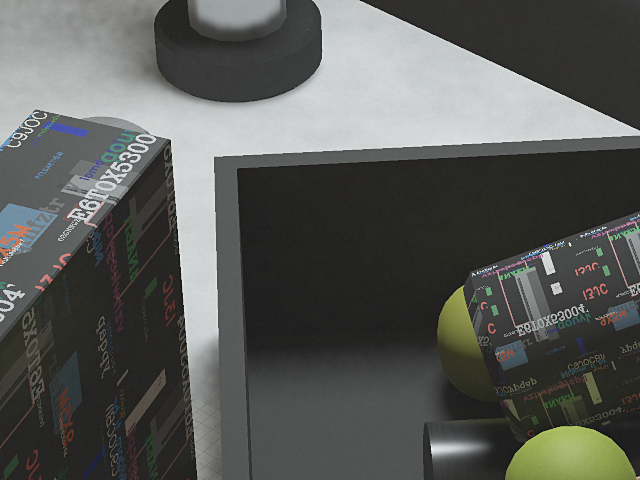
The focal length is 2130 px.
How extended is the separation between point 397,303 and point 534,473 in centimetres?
27.4

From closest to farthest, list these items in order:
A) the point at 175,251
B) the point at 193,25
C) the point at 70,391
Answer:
the point at 70,391
the point at 175,251
the point at 193,25

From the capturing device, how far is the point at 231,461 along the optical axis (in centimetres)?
94.9

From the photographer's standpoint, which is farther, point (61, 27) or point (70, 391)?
point (61, 27)

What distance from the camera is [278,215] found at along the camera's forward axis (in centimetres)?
115.2

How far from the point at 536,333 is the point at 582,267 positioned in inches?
1.49

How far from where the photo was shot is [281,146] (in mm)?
1361

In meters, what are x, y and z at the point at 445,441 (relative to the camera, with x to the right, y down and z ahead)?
(0.061, 0.097, 1.028)

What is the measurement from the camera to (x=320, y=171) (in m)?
1.136

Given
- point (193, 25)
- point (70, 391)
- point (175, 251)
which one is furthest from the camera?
point (193, 25)

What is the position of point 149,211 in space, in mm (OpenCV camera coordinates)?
(-67, -11, 830)

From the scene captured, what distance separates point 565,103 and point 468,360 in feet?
1.074

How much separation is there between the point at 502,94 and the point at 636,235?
17.29 inches

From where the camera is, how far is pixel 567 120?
1.377 meters

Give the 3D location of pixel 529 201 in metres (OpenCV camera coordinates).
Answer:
(0.114, -0.021, 1.156)

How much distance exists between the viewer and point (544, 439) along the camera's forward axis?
945 mm

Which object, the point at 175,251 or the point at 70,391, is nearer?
the point at 70,391

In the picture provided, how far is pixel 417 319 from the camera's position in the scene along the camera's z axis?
1.201 m

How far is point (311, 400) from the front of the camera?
1158 millimetres

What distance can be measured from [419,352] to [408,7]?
48.3 centimetres

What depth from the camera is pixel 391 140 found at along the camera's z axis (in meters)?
1.364

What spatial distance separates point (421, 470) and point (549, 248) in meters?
0.174
